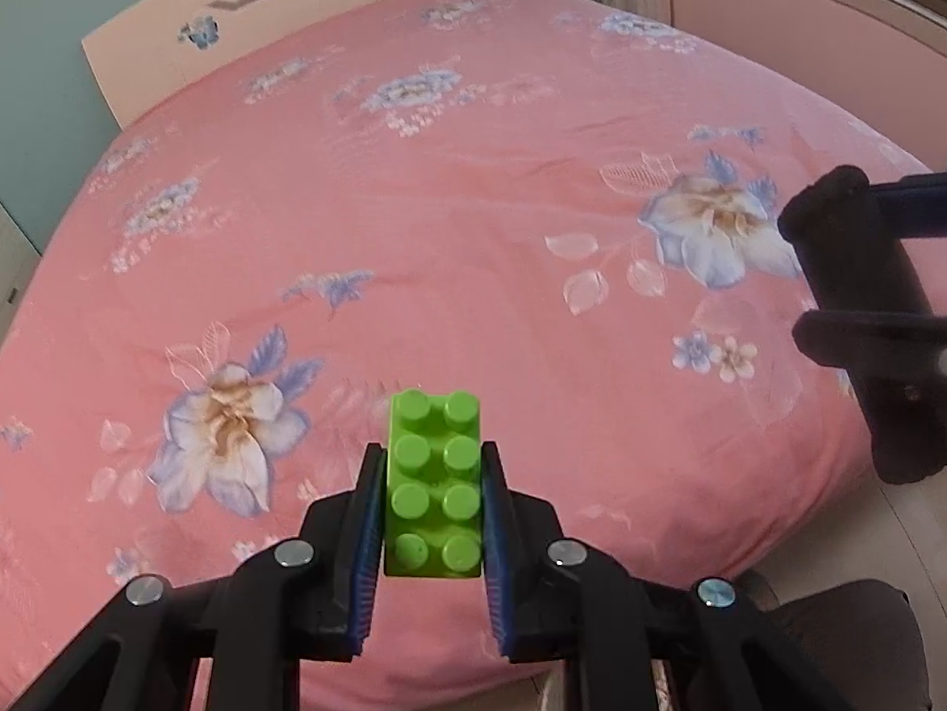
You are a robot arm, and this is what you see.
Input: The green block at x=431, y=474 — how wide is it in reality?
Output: 0.8in
